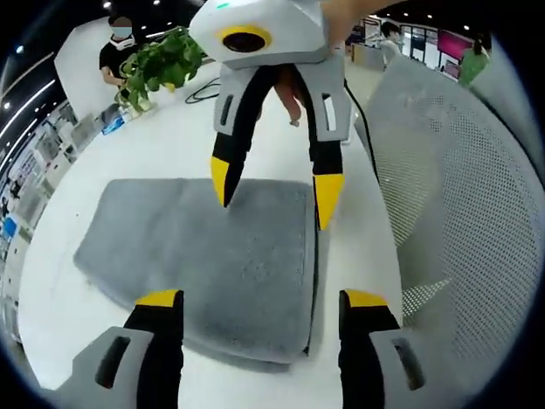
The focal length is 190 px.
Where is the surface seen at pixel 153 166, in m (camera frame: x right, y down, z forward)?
(-0.226, -0.073, 0.294)

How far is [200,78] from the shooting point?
2.521 ft

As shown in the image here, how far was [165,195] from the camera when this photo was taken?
215 millimetres

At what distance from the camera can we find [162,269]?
154 mm

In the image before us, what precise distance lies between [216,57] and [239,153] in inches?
3.39

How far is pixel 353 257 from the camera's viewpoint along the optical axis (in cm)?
16.2

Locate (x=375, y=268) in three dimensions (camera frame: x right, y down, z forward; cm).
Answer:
(9.9, 6.1, 15.1)

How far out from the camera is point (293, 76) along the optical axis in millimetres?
131

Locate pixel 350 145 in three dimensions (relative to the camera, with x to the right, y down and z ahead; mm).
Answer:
(125, -94, 267)

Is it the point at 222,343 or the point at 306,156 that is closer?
the point at 222,343

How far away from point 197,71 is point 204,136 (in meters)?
1.152

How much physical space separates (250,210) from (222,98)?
0.111 m

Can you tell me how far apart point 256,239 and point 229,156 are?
0.255 feet

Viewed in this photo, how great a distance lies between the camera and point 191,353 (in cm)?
11.7

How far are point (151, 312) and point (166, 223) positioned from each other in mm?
142

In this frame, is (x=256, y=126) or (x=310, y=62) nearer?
(x=310, y=62)

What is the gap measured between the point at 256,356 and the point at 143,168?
1.194 feet

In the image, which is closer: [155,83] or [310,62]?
[310,62]

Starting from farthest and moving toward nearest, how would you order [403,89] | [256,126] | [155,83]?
[155,83] → [256,126] → [403,89]

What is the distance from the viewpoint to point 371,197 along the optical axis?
20.2 cm

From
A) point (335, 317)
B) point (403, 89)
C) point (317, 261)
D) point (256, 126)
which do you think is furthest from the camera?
point (256, 126)

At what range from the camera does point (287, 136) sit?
29.2 centimetres

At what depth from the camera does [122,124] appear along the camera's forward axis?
1.863 ft
